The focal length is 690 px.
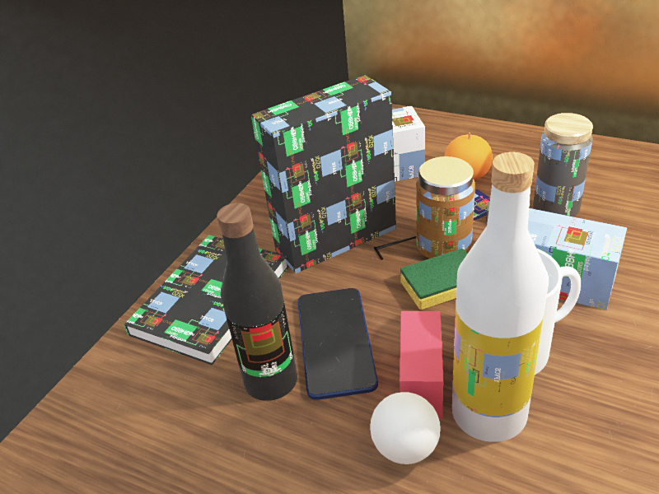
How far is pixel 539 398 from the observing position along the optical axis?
28.00 inches

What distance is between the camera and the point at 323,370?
0.755 m

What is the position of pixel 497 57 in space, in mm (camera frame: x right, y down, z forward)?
(288, -325, 1176)

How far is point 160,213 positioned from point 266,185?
1.819 meters

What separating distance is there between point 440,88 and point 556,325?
612 mm

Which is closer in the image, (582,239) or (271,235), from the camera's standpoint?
(582,239)

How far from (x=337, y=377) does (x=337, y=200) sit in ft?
0.760

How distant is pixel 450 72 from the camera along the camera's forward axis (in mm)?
1234

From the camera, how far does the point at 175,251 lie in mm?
2402

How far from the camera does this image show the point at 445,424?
2.288 ft

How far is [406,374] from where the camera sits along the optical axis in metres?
0.675

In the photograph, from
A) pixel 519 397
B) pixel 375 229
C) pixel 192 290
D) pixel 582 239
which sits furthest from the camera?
pixel 375 229

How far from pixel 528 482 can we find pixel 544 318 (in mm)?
157

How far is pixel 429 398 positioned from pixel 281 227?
302 mm

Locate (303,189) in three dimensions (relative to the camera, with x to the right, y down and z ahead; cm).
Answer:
(-3.1, -6.9, 82.6)

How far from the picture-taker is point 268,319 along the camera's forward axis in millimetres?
668

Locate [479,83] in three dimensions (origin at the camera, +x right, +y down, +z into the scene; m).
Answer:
(0.266, -0.290, 1.222)

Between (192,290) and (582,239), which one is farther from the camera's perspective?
(192,290)

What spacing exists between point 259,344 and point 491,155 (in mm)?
489

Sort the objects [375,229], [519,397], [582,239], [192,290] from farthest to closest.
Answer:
[375,229], [192,290], [582,239], [519,397]

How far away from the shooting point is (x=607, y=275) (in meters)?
0.766

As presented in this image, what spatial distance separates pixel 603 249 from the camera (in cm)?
76.7

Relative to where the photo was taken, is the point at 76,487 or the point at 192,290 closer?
the point at 76,487
